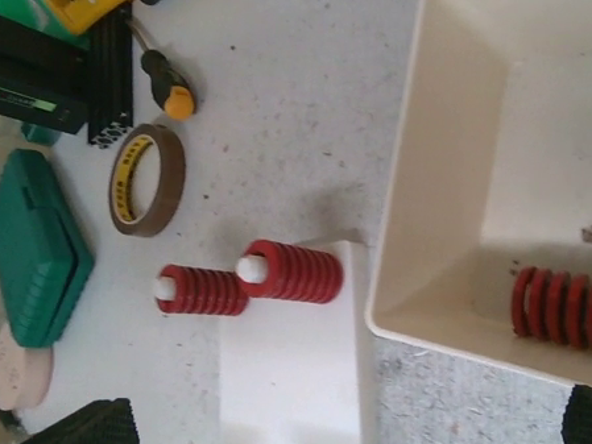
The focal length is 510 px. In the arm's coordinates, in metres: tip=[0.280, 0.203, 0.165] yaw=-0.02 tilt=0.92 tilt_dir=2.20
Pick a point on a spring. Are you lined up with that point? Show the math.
Spring: at (578, 311)
Where the gripper would land if lowered straight down: (578, 384)
Error right in the picture ≈ 0.011 m
Error up in the picture ≈ 0.027 m
Picture right, in the arm's axes = (cos(yaw), sin(yaw)) = (cos(-0.02), sin(-0.02)) = (1.000, -0.020)
Picture up, in the arm's axes = (-sin(yaw), cos(yaw)) = (0.020, 1.000)
Move = error right · picture right + error up · picture up = 0.011 · (1.000, -0.020) + 0.027 · (0.020, 1.000) = (0.012, 0.027) m
Goal = tip + move = (0.280, 0.203) + (0.012, 0.027) = (0.292, 0.230) m
Distance to move = √(0.012² + 0.027²) = 0.030 m
Lined up (within 0.02 m)? 0.030 ≥ 0.02, so no
